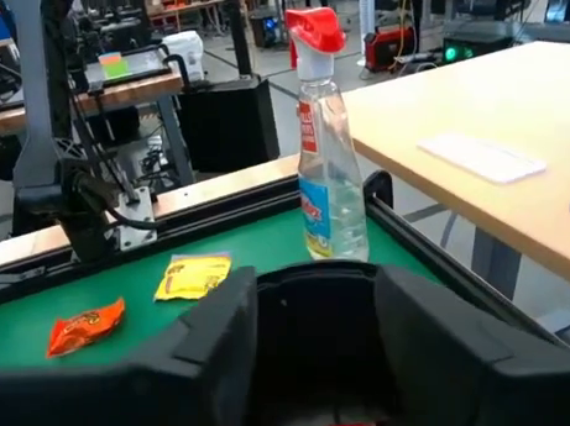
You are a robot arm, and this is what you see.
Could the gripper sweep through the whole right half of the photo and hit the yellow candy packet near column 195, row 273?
no
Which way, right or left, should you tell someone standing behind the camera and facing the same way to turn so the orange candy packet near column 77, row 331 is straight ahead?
left
